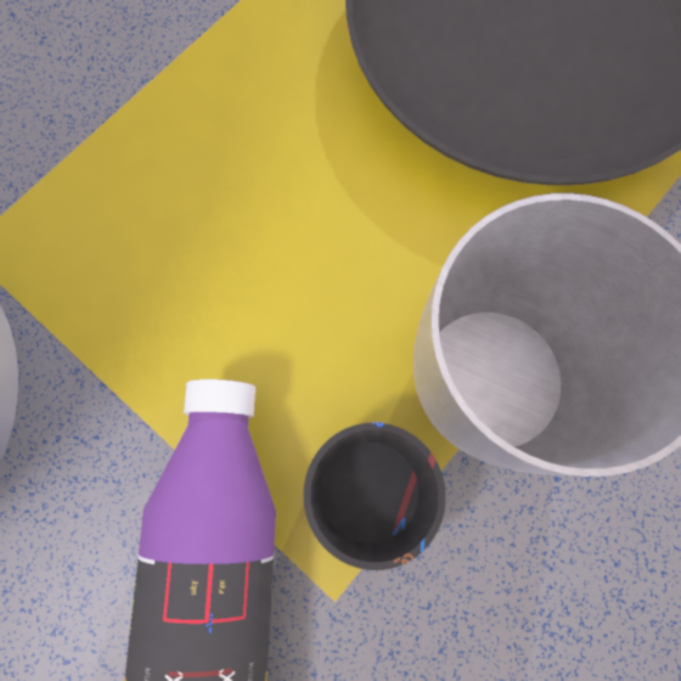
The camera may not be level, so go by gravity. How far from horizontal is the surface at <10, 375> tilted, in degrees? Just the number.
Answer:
77
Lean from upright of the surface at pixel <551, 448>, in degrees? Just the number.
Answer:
10
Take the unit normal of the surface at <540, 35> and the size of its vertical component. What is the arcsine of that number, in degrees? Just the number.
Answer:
90
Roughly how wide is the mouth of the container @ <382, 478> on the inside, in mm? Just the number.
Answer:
52
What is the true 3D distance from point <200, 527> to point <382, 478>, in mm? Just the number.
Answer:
90
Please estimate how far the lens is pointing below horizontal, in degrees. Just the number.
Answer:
76
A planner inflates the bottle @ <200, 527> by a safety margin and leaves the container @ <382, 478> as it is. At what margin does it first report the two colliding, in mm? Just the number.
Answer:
13
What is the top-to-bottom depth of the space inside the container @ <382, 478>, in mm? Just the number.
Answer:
36
